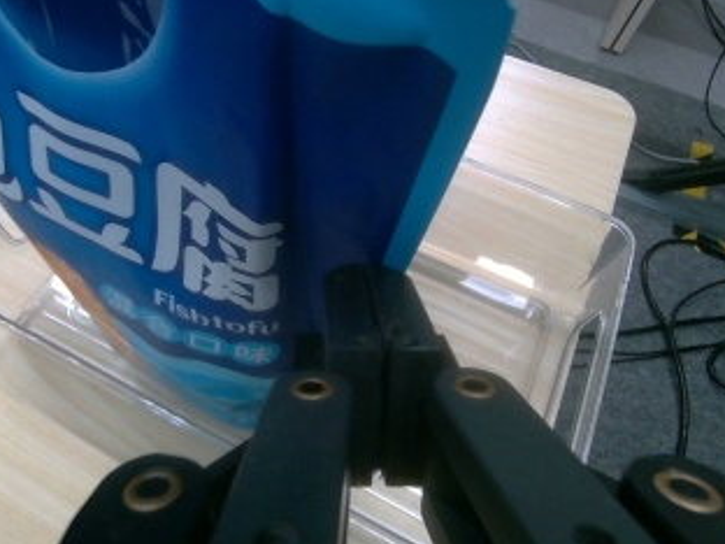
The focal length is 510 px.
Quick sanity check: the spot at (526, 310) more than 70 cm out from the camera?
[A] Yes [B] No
B
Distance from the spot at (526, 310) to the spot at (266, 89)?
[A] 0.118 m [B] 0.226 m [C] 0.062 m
B
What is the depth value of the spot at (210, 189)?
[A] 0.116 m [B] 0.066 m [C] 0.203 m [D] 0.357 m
A
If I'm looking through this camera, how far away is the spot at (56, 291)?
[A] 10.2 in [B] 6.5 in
A
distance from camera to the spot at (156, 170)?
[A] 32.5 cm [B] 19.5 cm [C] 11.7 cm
C
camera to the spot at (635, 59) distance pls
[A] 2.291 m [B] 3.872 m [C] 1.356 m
C
